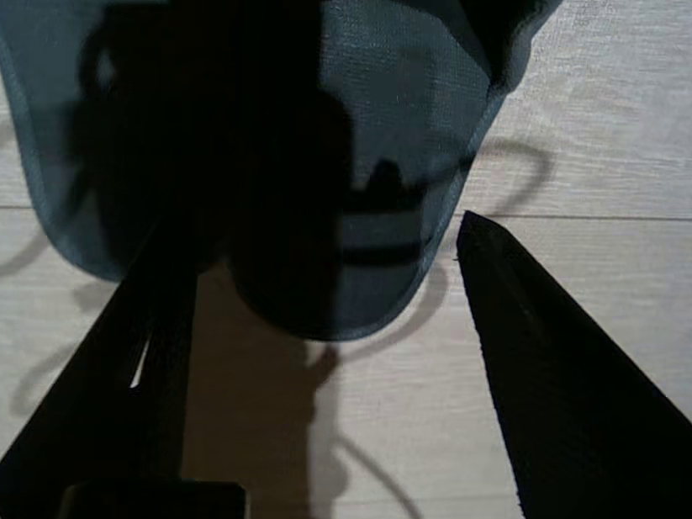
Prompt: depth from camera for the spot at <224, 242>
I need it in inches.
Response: 7.8 in.

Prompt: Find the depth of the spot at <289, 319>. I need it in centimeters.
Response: I'd estimate 20.1 cm.

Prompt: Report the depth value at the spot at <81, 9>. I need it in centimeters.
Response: It's about 14.5 cm away.

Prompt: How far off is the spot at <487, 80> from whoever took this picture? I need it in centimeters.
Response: It's 17.8 cm away.

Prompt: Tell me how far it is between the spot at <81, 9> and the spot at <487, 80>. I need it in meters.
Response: They're about 0.126 m apart.

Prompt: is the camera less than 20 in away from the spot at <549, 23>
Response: Yes.

